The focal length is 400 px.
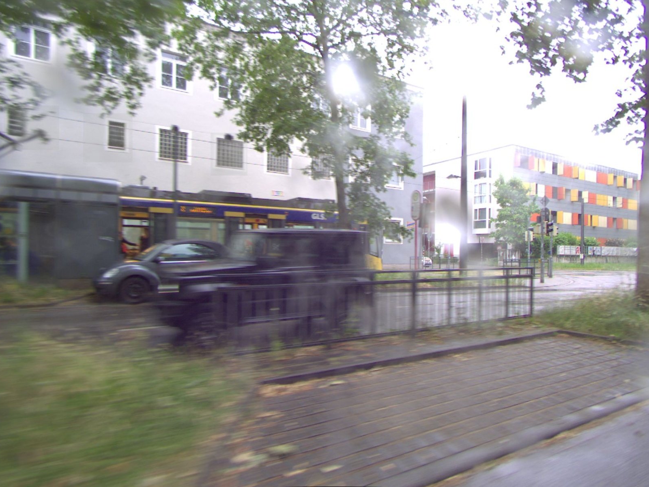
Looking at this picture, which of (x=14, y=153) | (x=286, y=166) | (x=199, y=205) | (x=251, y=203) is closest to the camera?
(x=199, y=205)

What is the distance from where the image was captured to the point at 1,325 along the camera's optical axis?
8.68m

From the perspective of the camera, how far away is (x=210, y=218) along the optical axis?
14.4m

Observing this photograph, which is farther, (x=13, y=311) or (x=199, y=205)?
(x=199, y=205)

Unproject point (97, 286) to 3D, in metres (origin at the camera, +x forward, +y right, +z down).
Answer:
(9.25, -5.18, 0.94)

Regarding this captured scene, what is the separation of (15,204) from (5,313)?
10.2ft

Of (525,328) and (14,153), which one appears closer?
(525,328)

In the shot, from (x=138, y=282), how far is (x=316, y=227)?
8287 mm

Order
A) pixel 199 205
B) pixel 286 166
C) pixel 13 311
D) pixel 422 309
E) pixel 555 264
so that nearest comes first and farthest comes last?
pixel 422 309, pixel 13 311, pixel 199 205, pixel 286 166, pixel 555 264

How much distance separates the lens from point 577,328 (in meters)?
6.31

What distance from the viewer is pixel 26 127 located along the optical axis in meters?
18.4

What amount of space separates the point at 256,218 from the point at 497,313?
41.0 ft

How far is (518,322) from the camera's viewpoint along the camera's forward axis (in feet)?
21.8

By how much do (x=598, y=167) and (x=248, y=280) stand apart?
60.8 m

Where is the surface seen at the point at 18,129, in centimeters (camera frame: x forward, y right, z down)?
(1815, -1355, -485)

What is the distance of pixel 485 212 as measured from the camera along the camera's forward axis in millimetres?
44629

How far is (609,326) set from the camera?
632 cm

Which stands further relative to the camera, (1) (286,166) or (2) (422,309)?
(1) (286,166)

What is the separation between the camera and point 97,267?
968 cm

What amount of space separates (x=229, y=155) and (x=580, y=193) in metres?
46.2

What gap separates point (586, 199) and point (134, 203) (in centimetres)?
5499

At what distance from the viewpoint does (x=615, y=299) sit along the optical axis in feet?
23.8

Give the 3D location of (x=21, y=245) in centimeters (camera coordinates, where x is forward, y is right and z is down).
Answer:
(1005, -745, 6)
